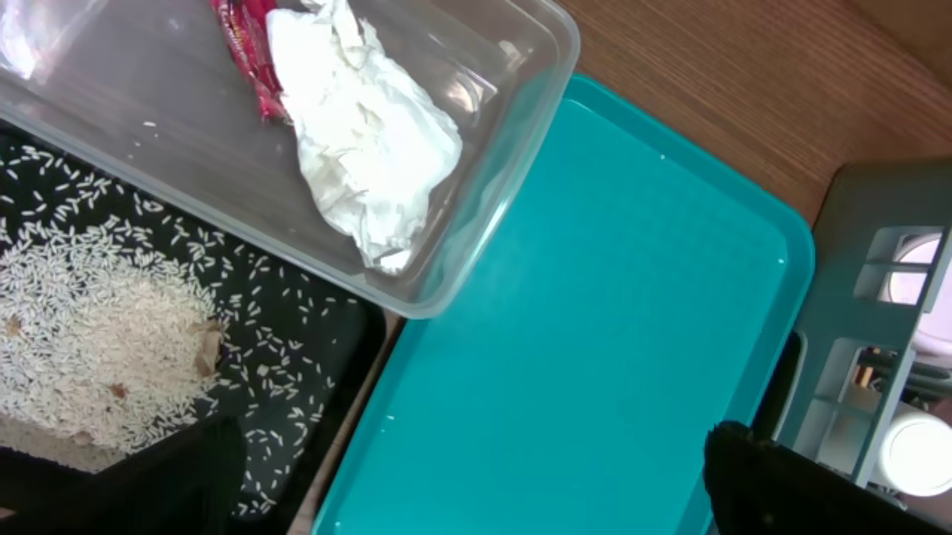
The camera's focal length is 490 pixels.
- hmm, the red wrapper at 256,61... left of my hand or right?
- left
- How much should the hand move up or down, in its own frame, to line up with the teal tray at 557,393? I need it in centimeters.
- down 18.1 cm
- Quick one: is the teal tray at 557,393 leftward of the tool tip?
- no
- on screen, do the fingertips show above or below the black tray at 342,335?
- below
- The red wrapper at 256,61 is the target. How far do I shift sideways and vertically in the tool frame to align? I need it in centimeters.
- left 12.8 cm, up 5.8 cm
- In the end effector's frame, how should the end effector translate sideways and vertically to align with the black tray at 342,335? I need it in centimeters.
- left 9.4 cm, down 11.7 cm
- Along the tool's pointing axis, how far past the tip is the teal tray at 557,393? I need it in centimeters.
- approx. 22.6 cm
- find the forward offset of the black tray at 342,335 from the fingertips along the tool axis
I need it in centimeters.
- approx. 21.0 cm
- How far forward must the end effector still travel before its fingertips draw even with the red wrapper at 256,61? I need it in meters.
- approx. 0.230 m
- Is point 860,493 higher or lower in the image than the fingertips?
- lower
